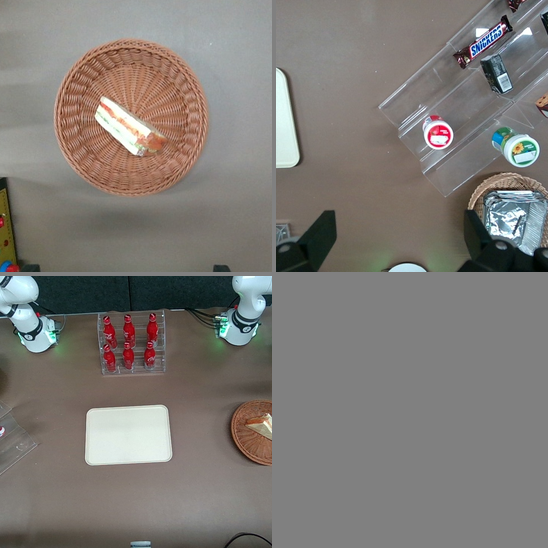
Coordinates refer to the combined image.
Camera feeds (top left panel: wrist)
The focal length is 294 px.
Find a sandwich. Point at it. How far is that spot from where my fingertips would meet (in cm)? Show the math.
Where the fingertips would meet: at (129, 269), depth ≈ 16.3 cm
Sandwich: at (129, 125), depth ≈ 51.4 cm
Forward = object depth - fingertip depth = 51.4 - 16.3 = 35.1 cm
Right of the fingertips ≈ -2.5 cm
Down from the fingertips ≈ -14.1 cm
Straight-line distance = √(forward² + right² + down²) = √(35.1² + (-2.5)² + (-14.1)²) = 37.9 cm
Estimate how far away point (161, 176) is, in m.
0.597
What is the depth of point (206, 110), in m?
0.544
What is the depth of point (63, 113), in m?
0.571
